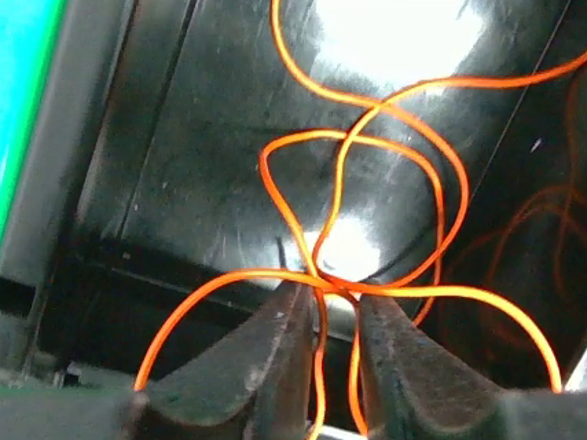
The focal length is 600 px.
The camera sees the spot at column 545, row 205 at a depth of 14.7cm.
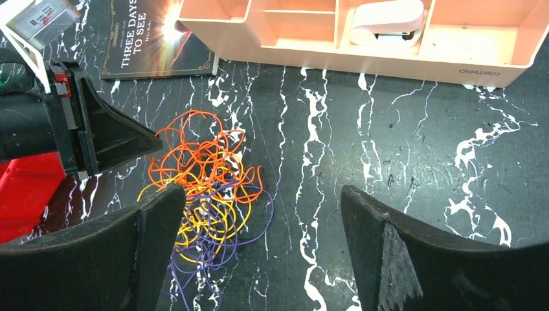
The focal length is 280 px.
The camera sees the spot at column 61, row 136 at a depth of 22.4cm.
